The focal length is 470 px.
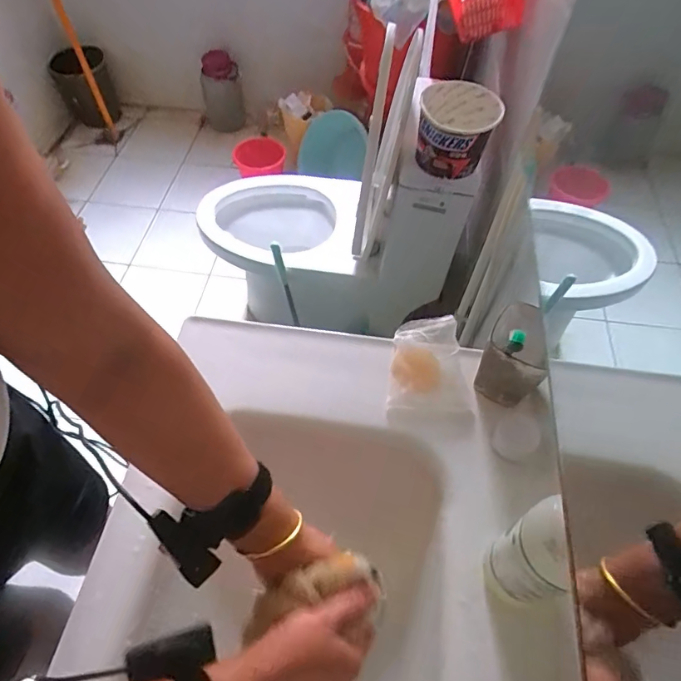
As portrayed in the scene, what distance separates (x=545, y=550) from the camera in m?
0.320

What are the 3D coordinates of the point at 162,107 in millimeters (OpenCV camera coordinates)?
(-797, -1041, 2108)

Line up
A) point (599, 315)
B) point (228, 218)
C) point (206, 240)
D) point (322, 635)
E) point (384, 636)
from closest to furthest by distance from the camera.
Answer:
point (322, 635) < point (384, 636) < point (206, 240) < point (228, 218) < point (599, 315)

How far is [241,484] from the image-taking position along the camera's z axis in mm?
380

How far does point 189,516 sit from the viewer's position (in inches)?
15.30

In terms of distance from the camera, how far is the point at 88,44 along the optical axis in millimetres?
1920

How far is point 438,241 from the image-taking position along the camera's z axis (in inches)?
41.89

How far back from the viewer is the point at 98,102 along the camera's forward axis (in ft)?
6.250

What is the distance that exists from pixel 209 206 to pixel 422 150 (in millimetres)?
627

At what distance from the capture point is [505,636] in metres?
0.429

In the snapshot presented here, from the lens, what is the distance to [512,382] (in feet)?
1.662

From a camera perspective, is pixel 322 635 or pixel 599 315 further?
pixel 599 315

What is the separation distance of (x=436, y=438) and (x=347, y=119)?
141.0 centimetres

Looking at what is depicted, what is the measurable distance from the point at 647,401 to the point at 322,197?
3.330ft

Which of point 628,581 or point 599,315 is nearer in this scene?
point 628,581

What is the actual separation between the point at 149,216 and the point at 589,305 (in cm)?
166.3

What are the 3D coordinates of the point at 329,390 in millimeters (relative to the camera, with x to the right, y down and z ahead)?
(-13, 59, 556)

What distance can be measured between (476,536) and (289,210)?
1.130 metres

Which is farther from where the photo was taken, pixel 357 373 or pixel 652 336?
pixel 652 336

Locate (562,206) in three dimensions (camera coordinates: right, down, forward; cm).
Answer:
(62.2, -37.5, 134.5)

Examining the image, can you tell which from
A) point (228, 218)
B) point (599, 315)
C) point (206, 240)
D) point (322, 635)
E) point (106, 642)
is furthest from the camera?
point (599, 315)

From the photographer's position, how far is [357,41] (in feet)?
5.020

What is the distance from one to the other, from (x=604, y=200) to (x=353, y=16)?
176.6cm
